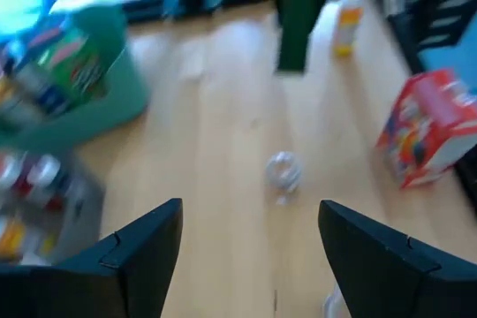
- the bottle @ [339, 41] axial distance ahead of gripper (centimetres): 40.4
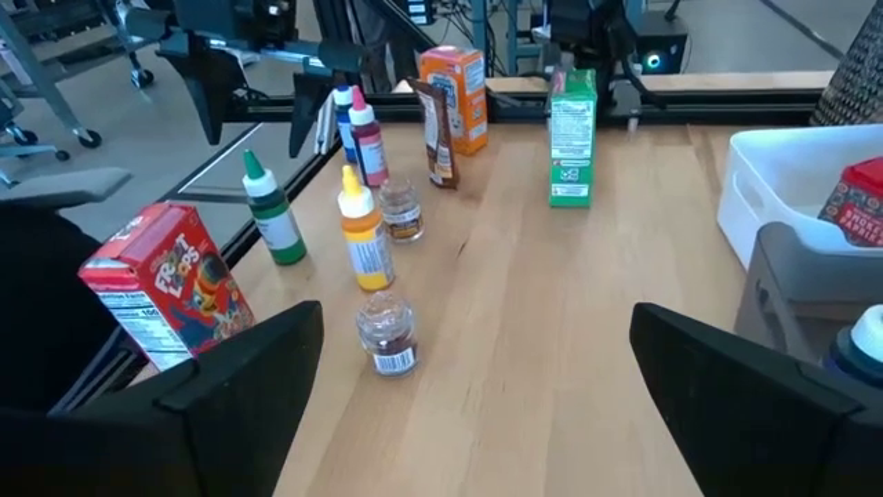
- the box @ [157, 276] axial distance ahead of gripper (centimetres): 17.0
